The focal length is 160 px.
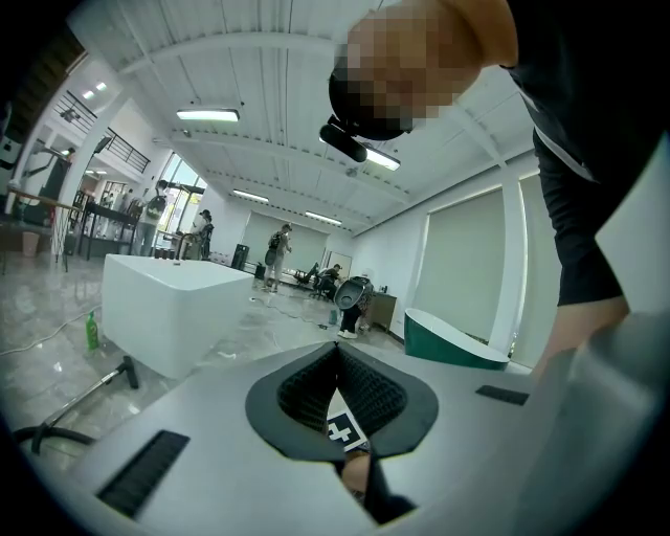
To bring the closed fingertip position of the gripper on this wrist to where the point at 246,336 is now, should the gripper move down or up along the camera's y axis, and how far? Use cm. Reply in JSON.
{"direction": "down", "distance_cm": 68.2}

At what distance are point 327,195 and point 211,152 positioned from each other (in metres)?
3.143

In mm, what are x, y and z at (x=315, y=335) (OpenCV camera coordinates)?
(-281, 953, 2102)

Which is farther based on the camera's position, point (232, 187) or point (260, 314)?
point (232, 187)

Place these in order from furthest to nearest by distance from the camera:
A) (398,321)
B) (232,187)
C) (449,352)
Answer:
(232,187) > (398,321) > (449,352)

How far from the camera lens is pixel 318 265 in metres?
5.413

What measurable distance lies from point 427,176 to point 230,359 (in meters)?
3.646

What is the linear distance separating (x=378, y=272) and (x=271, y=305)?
265.1cm

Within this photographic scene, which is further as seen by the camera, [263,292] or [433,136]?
[263,292]

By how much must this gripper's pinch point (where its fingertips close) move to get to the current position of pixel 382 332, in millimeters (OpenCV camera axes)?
(949, 1276, 2926)

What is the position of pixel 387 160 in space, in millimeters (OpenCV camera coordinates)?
(727, -1495, 1912)

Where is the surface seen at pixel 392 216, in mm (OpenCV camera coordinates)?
(1443, -1319, 3834)

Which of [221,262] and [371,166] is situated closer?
[371,166]

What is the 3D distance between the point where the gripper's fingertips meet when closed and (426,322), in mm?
2263

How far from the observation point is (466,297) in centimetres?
183.2

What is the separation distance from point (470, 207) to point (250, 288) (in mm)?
3457

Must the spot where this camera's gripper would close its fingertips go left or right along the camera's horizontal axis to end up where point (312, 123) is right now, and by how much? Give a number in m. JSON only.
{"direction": "left", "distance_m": 0.351}

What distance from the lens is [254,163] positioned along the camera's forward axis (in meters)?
3.133

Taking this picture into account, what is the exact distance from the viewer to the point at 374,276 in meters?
4.118

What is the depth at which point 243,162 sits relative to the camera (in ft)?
10.237

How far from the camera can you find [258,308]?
2.466 m

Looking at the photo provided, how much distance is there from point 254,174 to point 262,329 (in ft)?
12.881

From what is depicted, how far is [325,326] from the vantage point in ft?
8.546

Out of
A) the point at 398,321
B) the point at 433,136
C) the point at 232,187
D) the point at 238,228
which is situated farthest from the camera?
the point at 238,228

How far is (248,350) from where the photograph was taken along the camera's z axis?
4.153 feet

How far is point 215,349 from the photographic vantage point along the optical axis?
106.5cm

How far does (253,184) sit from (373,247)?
403.1 cm
